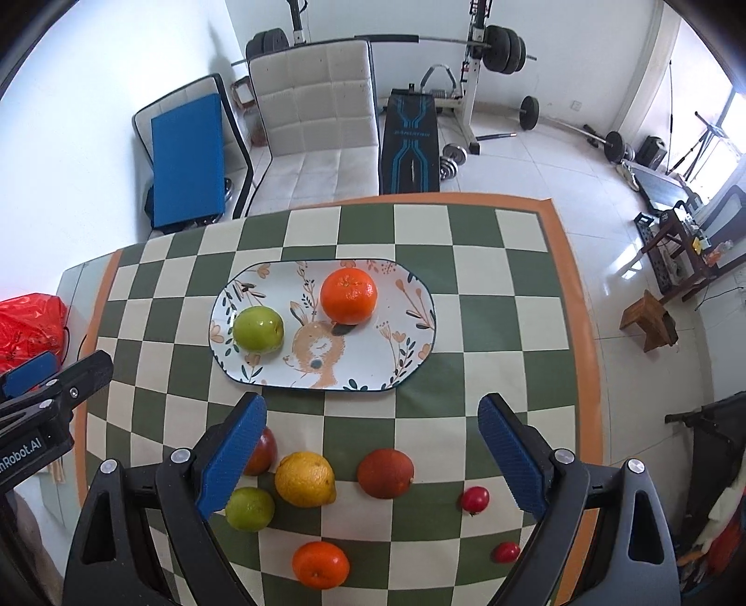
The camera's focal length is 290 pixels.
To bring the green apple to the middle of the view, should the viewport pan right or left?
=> left
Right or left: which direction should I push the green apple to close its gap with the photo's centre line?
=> right
